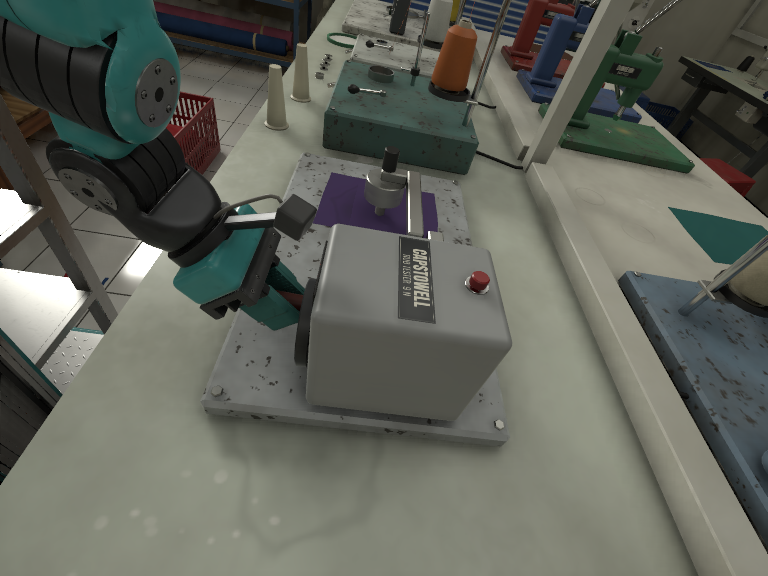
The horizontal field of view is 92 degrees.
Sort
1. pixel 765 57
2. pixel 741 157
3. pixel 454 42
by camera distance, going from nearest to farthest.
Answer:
1. pixel 454 42
2. pixel 765 57
3. pixel 741 157

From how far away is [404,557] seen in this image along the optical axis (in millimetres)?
323

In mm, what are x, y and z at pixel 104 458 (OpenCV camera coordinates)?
(-251, 153, 332)

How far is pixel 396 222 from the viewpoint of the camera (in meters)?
0.610

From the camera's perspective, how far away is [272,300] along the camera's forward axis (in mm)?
356

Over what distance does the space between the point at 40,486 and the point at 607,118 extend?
59.83 inches

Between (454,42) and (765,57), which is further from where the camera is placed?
(765,57)

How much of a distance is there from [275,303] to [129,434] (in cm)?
18.3

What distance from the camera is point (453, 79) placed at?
71.3 cm

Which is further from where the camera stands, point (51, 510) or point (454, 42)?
point (454, 42)

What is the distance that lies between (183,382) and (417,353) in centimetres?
26.1

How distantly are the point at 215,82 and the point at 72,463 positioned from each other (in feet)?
10.586

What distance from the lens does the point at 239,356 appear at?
0.397 m

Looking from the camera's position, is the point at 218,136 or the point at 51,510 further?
the point at 218,136

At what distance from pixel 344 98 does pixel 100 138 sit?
63.7 cm

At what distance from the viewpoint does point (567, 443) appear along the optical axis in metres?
0.425

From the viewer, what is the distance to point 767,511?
1.266ft

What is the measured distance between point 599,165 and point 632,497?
0.875 metres

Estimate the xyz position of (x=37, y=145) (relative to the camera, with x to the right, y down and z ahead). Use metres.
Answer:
(-1.804, -0.742, 1.929)

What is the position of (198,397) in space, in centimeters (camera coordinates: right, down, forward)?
(-19.2, 11.4, 38.4)

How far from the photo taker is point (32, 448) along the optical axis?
0.328 meters

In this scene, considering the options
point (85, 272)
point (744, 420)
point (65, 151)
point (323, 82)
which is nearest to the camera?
point (65, 151)

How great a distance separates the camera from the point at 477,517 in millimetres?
355
